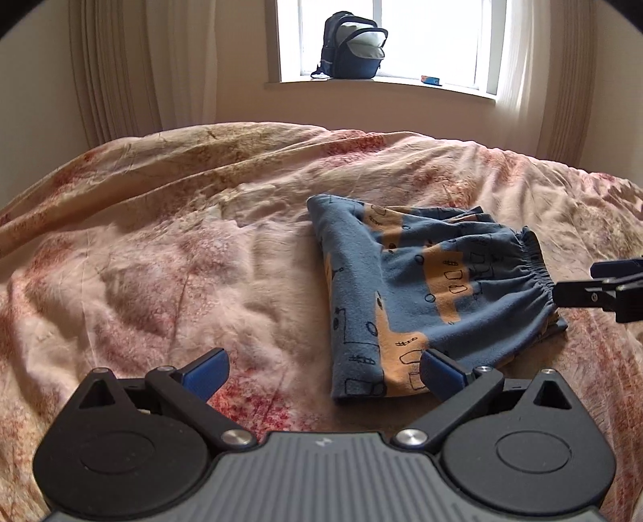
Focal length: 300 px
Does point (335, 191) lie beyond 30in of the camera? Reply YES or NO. NO
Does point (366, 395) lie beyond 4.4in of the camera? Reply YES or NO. YES
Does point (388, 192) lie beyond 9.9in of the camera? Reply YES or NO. YES
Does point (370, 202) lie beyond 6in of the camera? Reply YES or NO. YES
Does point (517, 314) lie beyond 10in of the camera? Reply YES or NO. NO
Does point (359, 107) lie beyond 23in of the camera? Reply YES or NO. YES
